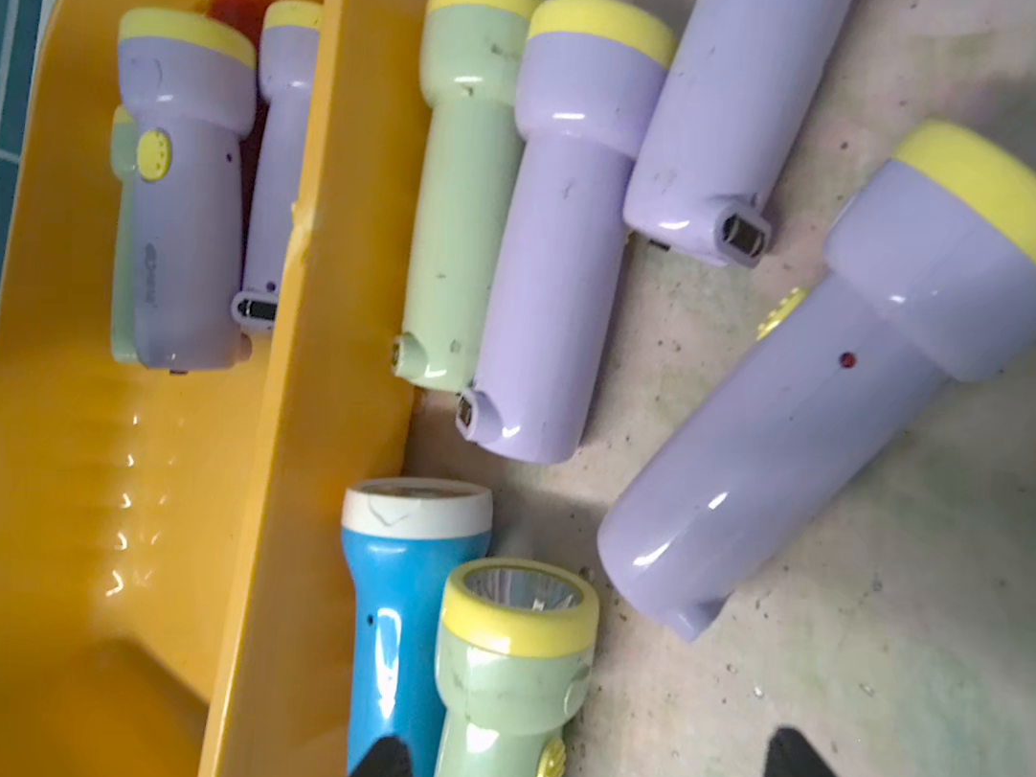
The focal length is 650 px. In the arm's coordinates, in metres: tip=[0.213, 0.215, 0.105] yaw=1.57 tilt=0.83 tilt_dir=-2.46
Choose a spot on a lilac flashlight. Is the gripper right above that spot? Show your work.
Lilac flashlight: at (836, 391)
Spot straight below the gripper: (777, 640)
Error right in the image ≈ 0.026 m
Error up in the image ≈ 0.057 m
Image right, in the arm's axes = (cos(yaw), sin(yaw)) = (cos(1.57), sin(1.57)) = (0.001, 1.000)
Image up, in the arm's axes = (-sin(yaw), cos(yaw)) = (-1.000, 0.001)
Move = error right * image right + error up * image up = 0.026 * (0.001, 1.000) + 0.057 * (-1.000, 0.001) = (-0.057, 0.026) m
Target = tip + move = (0.213, 0.215) + (-0.057, 0.026) = (0.156, 0.241) m
Length of the move = sqrt((-0.057)^2 + 0.026^2) = 0.063 m
Lined up (within 0.02 m)? 0.063 >= 0.02, so no
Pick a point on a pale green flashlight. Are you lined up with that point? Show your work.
Pale green flashlight: at (498, 741)
Spot straight below the gripper: (777, 640)
Error right in the image ≈ -0.065 m
Error up in the image ≈ -0.026 m
Image right, in the arm's axes = (cos(yaw), sin(yaw)) = (cos(1.57), sin(1.57)) = (0.001, 1.000)
Image up, in the arm's axes = (-sin(yaw), cos(yaw)) = (-1.000, 0.001)
Move = error right * image right + error up * image up = -0.065 * (0.001, 1.000) + (-0.026) * (-1.000, 0.001) = (0.026, -0.065) m
Target = tip + move = (0.213, 0.215) + (0.026, -0.065) = (0.239, 0.150) m
Length of the move = sqrt(0.026^2 + (-0.065)^2) = 0.070 m
Lined up (within 0.02 m)? 0.070 >= 0.02, so no
